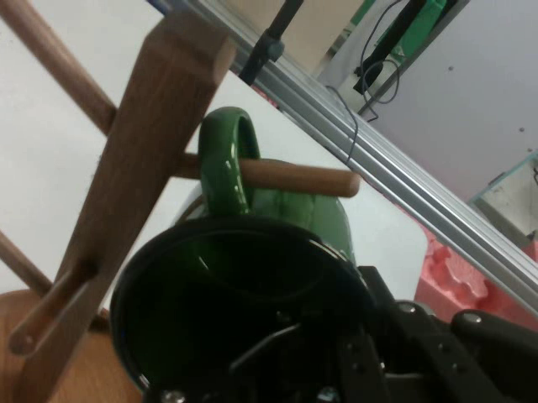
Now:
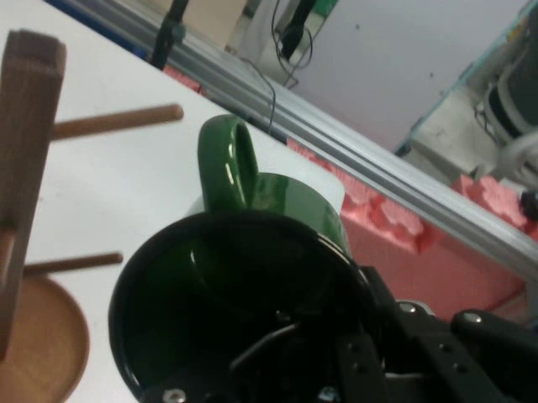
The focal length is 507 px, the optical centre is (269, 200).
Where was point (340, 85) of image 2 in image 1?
[420, 127]
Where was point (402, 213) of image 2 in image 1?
[466, 272]
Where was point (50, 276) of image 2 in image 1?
hidden
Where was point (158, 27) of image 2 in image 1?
[252, 45]
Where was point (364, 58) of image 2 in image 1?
[452, 103]
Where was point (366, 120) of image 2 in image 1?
[442, 167]
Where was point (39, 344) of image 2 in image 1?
[105, 371]
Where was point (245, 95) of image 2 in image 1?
[325, 124]
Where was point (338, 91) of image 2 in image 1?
[417, 133]
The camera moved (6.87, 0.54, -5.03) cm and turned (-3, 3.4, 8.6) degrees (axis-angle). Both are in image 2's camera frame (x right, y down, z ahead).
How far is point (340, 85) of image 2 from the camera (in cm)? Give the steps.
Same point in image 1: (420, 127)
Lens distortion: small
Corrected for the turn = (420, 127) rotated by (3, -3.4, -8.6) degrees = (375, 82)
Disparity in x = 375 - 340 = 35 px
Pixels from centre = 375 - 269 = 106 px
Depth = (focal length * move right - pixels from centre * move ahead) / disparity = (507 * 6.87 - 106 * (-5.03)) / 35 = (3483.09 - (-533.18)) / 35 = 4016.27 / 35 = 114.8 cm
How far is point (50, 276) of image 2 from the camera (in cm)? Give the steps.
Same point in image 1: hidden, so can't triangulate
Depth ≈ 50.5 cm
